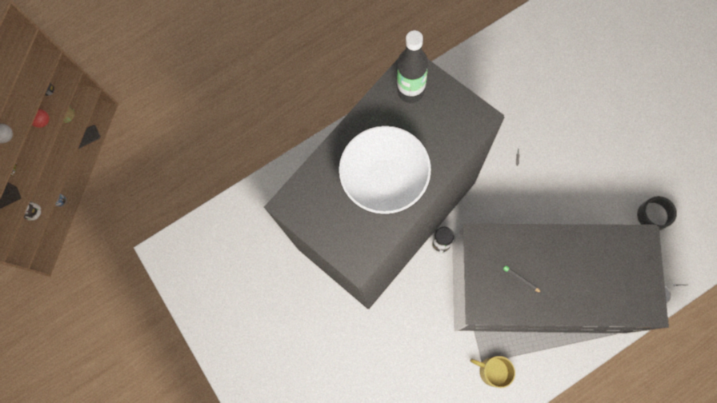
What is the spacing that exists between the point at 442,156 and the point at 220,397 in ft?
3.061

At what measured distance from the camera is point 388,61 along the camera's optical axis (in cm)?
283.7

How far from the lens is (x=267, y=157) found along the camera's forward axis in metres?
2.752

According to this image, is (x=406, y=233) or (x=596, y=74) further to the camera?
(x=596, y=74)

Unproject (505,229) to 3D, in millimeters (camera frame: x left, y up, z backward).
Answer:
(-355, -69, -1548)

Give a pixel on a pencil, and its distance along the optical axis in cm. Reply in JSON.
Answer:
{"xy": [521, 278], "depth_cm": 150.7}

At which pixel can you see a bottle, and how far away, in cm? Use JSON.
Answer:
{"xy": [412, 69], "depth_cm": 125.5}

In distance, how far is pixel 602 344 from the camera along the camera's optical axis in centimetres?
174.4

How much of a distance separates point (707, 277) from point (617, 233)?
1.460 ft

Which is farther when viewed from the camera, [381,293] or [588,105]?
[588,105]

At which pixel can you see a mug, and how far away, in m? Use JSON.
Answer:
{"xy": [496, 372], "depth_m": 1.736}

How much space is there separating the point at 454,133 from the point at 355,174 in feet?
0.763

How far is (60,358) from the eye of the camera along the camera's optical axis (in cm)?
258.2

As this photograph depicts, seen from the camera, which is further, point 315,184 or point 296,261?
point 296,261

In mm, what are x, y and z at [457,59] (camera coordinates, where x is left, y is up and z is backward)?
(-305, 439, -1978)

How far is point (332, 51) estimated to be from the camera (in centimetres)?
286.3

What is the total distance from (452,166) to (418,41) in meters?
0.297

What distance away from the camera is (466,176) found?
155.3 cm

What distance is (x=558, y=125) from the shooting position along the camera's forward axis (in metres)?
1.907

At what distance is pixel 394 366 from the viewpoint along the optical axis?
1.757 m
